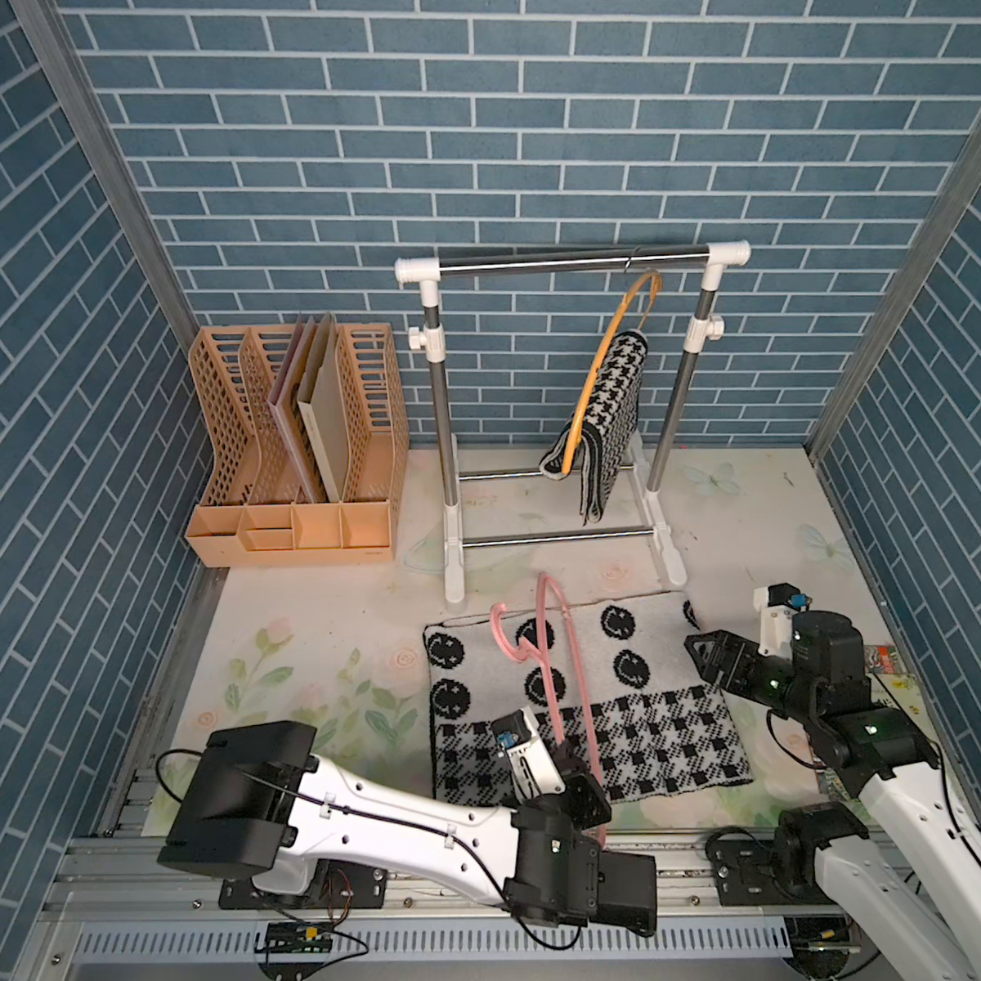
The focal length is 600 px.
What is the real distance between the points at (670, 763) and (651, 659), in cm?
15.3
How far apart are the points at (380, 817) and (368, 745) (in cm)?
45.8
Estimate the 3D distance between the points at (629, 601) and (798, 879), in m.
0.42
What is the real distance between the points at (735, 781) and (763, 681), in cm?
19.9
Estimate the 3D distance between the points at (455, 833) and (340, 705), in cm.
49.1
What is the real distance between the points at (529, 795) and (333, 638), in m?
0.45
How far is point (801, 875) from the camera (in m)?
0.67
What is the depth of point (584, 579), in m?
1.03
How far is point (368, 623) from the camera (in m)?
0.98
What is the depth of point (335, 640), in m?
0.96
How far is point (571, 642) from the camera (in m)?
0.91
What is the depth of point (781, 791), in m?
0.82
